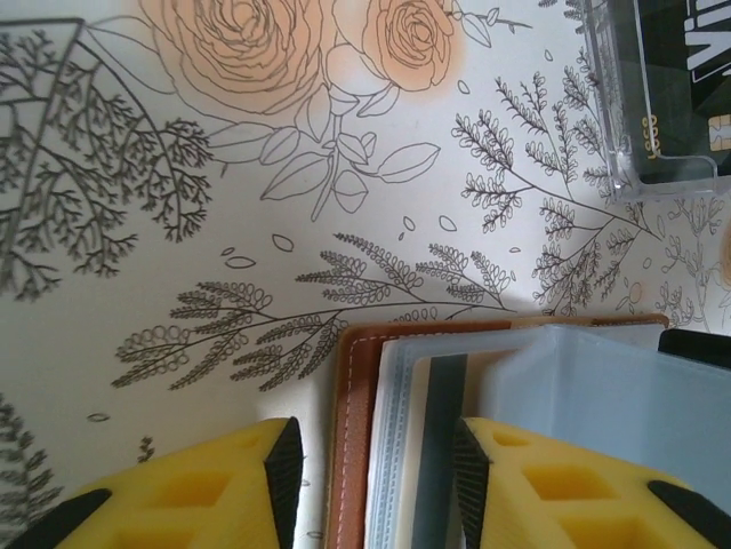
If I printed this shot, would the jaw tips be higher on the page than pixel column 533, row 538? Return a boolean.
True.
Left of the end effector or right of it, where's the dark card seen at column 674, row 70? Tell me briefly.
My answer: right.
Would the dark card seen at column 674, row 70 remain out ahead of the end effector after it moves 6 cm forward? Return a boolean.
True
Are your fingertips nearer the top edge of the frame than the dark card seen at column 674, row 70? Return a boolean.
False.
